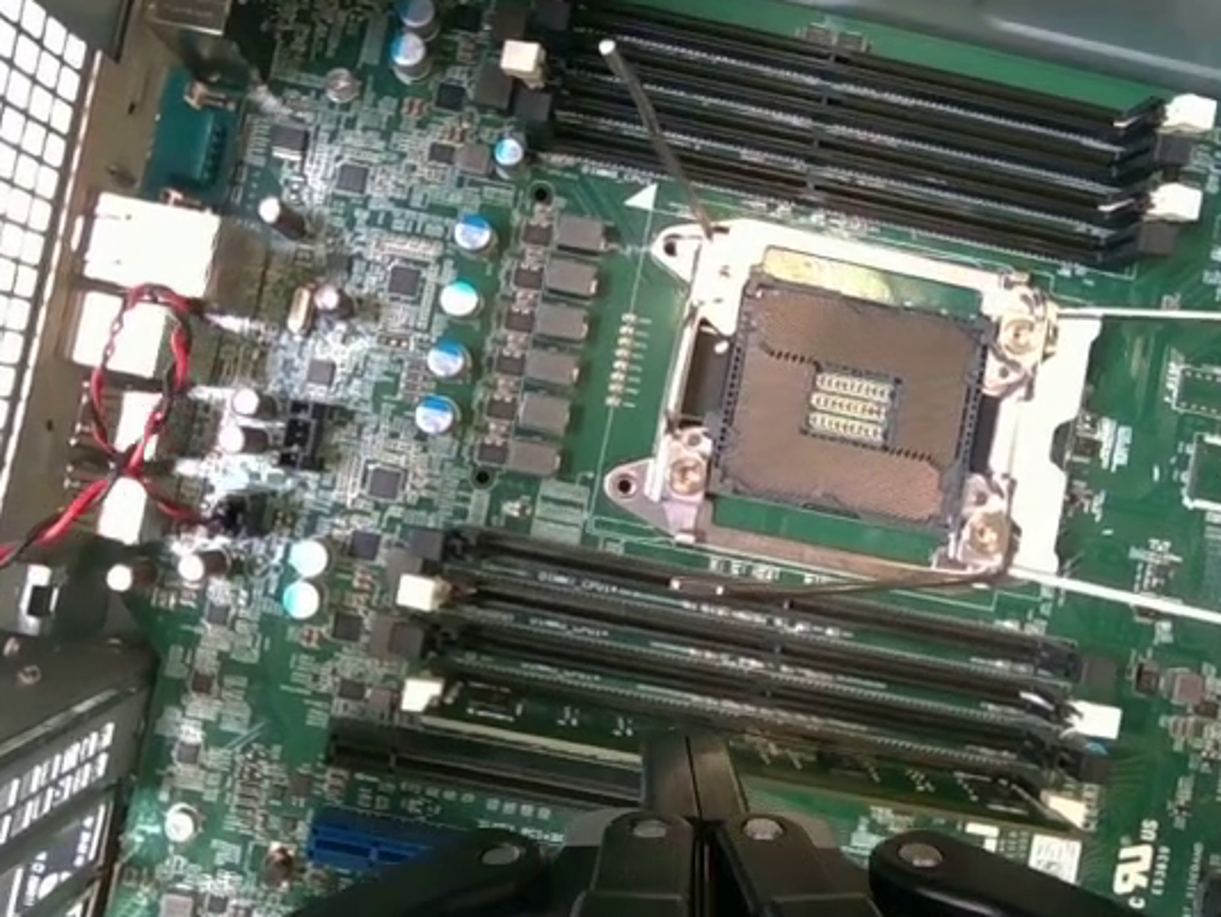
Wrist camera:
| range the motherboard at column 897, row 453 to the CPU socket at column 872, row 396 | 1.5 centimetres |
